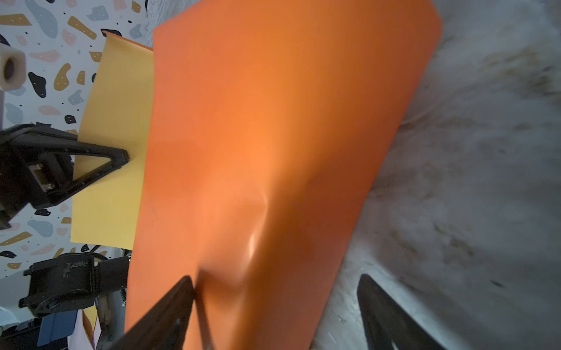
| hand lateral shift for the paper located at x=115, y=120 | 17.5 cm to the left. |
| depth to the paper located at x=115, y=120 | 21.1 cm. |
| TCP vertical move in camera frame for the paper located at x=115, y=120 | Up. |
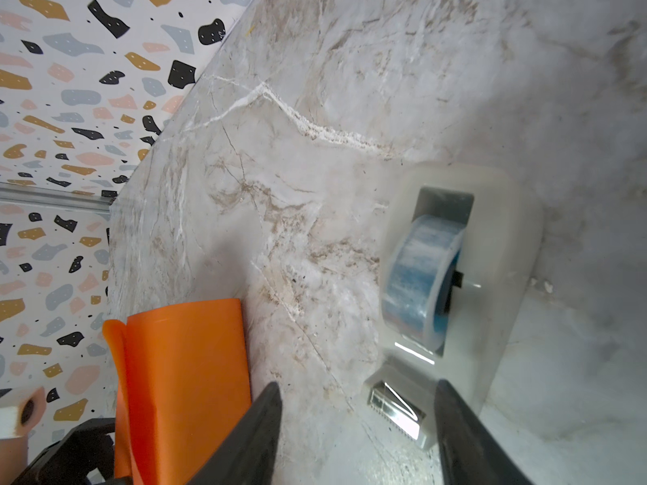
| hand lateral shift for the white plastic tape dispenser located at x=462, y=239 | 3.7 cm to the right. |
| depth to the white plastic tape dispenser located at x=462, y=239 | 10.0 cm. |
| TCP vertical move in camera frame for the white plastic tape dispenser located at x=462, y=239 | Up. |
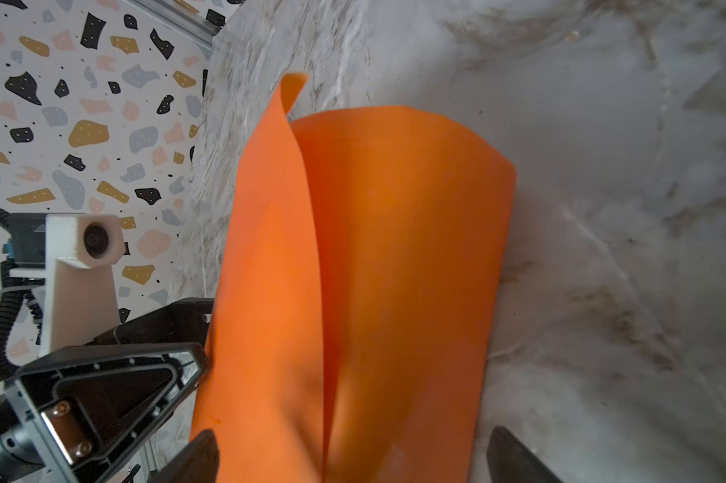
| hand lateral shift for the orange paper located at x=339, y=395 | 0.5 cm to the left. |
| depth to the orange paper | 9.5 cm. |
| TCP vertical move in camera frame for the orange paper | Up. |
